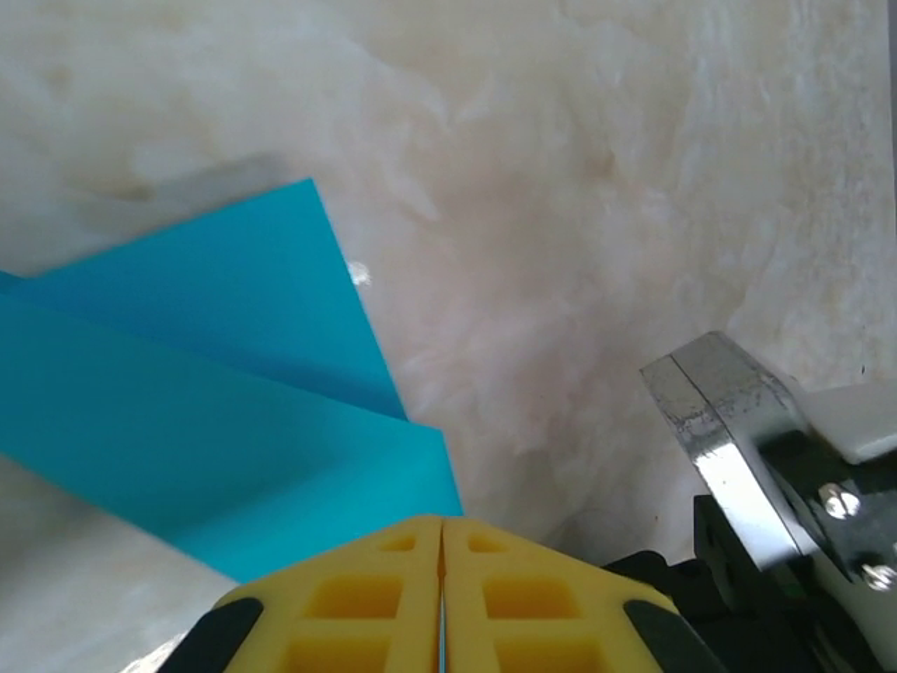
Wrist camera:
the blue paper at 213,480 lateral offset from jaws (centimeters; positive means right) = -4.5
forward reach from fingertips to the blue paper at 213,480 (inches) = 0.6
